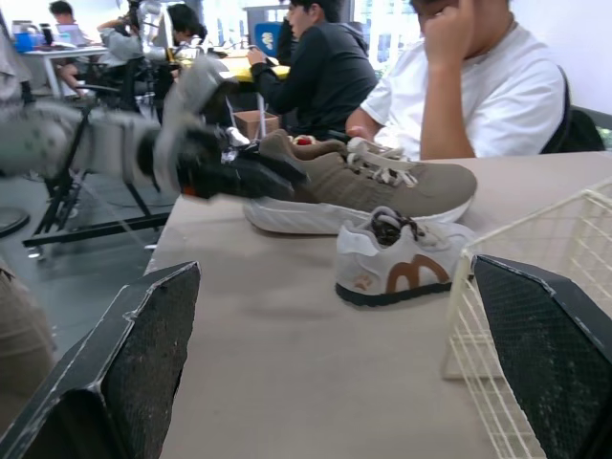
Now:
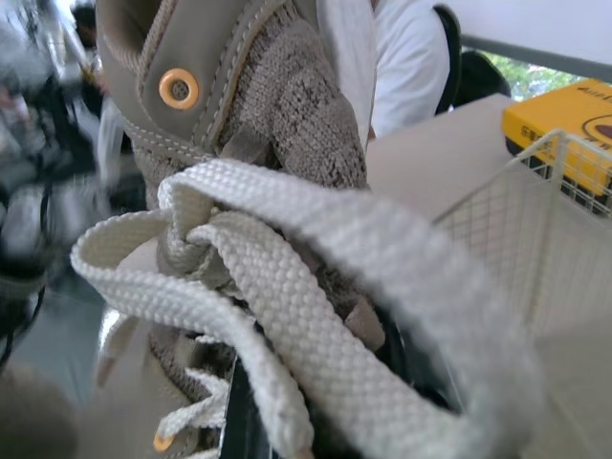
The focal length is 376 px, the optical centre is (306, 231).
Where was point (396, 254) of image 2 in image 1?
out of view
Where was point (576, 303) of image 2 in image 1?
out of view
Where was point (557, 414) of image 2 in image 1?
out of view
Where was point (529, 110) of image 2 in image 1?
out of view
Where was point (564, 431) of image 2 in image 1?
out of view
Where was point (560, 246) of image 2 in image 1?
out of view
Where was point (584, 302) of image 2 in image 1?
out of view
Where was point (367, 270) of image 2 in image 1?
out of view
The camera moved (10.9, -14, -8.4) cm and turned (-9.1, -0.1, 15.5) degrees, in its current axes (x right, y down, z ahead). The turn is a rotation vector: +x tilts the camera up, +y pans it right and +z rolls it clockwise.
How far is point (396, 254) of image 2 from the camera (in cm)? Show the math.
Match in image 1: out of view, so can't triangulate
Estimated depth ≈ 8.9 cm
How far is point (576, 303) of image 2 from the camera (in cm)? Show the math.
Match in image 1: out of view, so can't triangulate
Estimated depth ≈ 35.6 cm
